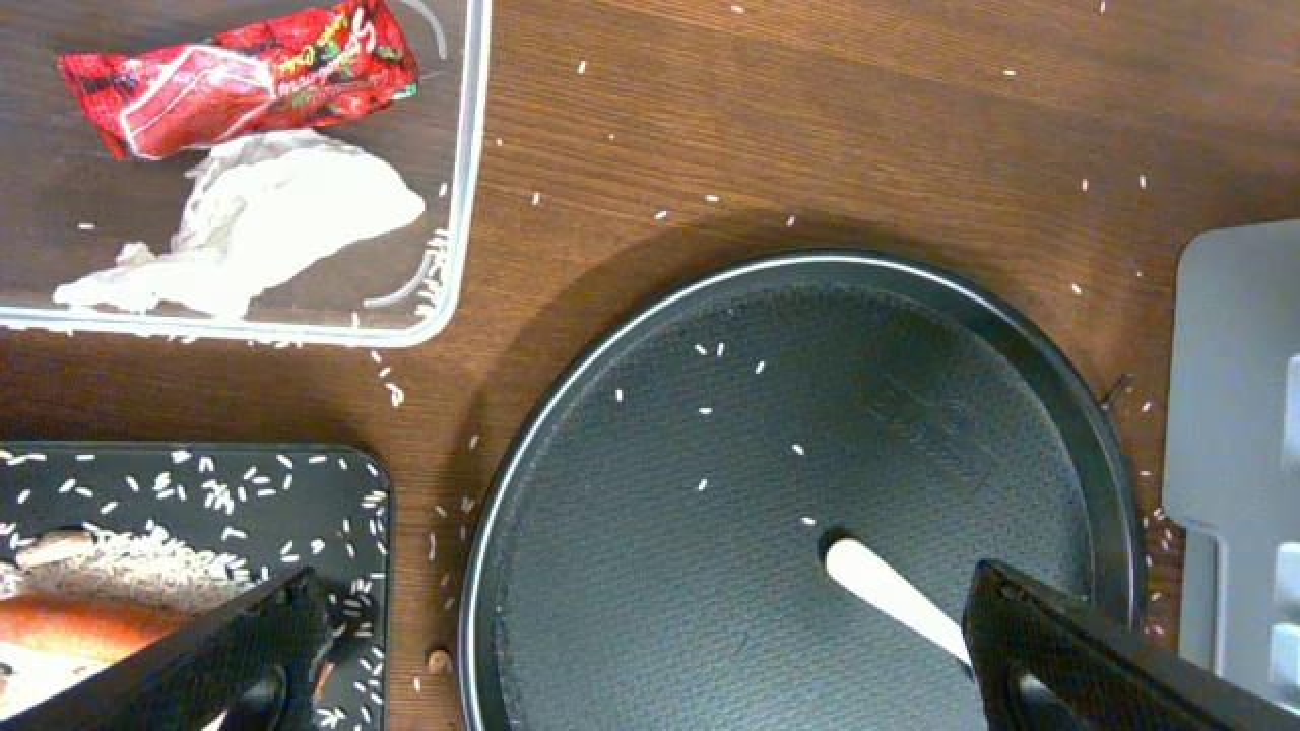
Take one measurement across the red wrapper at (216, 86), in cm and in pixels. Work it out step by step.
Real size: about 12.9 cm
Opposite edges: (85, 111), (408, 50)
Size in pixels = sqrt((408 - 85)^2 + (111 - 50)^2) = 329 px
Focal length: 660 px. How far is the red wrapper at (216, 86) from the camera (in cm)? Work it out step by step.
Distance = focal length * real size / size in pixels = 660 * 12.9 / 329 = 25.9 cm
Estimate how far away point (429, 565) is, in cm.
30.4
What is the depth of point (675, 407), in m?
0.33
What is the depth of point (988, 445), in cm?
36.2
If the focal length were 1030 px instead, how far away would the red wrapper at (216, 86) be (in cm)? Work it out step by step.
Distance = focal length * real size / size in pixels = 1030 * 12.9 / 329 = 40.4 cm
